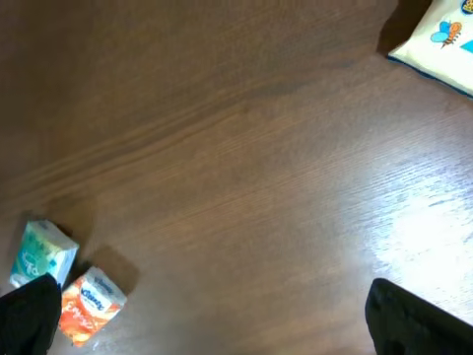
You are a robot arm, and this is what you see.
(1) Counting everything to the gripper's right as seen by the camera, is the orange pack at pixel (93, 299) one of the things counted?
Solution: No
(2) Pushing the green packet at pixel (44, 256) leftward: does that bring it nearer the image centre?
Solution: No
